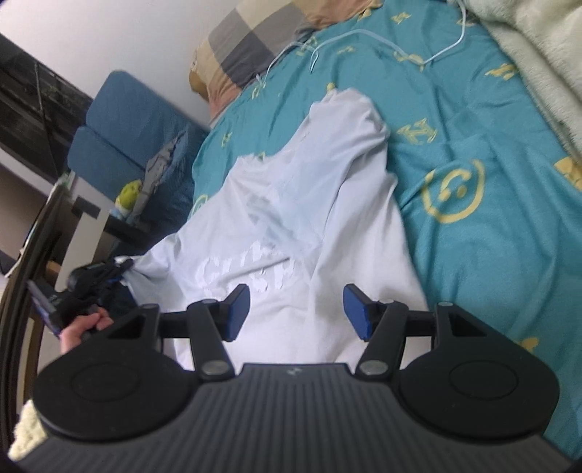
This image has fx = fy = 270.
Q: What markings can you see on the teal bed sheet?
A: It has yellow printed designs, including a ring-shaped one with a face-like pattern.
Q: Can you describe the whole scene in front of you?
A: A pale grey garment is spread out and partly folded on a bed with a teal sheet. My black gripper is in the foreground, and a white cable lies across the far part of the bed. Blue seating and dark furniture are visible in the background on the left.
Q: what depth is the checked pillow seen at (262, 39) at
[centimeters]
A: About 74.3 cm from the camera.
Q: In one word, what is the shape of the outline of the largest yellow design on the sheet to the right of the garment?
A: Round
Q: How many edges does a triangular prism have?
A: Nine edges
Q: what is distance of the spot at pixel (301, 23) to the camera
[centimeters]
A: The spot at pixel (301, 23) sits about 68.3 cm away.
